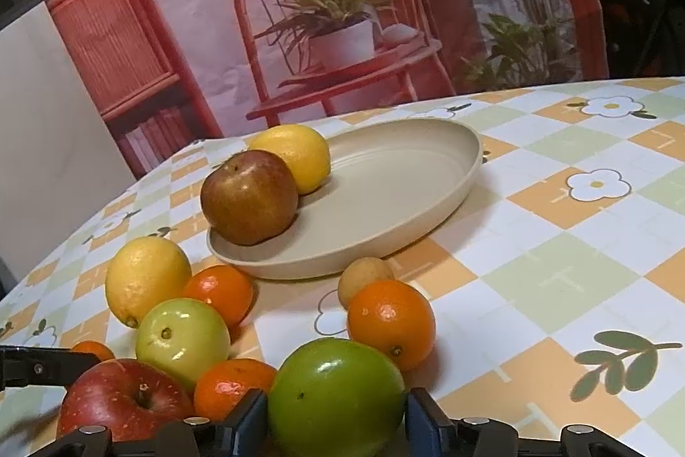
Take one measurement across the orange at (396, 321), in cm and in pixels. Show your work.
Physical span ≈ 3.7 cm
Endpoints: (355, 295), (433, 345)
Span in pixels = √((433 − 355)² + (345 − 295)²) = 93 px
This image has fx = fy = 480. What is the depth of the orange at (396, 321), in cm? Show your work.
Depth = focal length × physical span / span in pixels = 480 × 3.7 / 93 = 19.1 cm
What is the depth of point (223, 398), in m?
0.17
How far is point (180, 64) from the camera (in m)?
0.85
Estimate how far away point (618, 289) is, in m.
0.18
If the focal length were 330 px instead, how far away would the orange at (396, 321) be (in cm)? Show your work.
Depth = focal length × physical span / span in pixels = 330 × 3.7 / 93 = 13.1 cm
